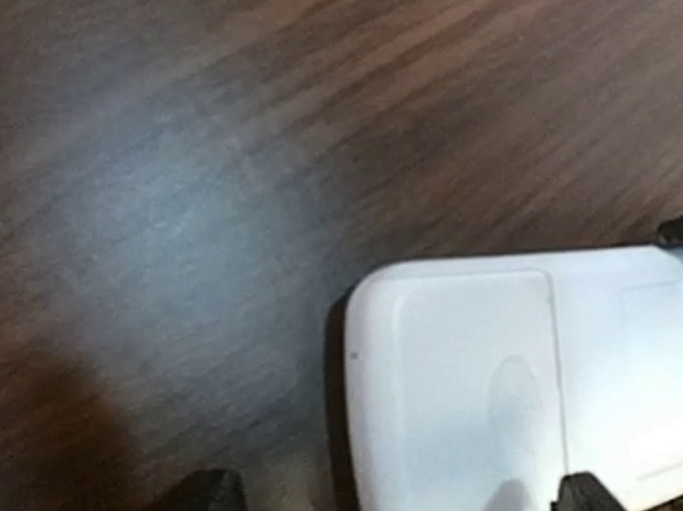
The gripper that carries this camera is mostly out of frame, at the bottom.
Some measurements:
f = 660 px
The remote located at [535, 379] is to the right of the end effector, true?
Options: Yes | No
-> Yes
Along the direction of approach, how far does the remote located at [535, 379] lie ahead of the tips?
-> 21 mm
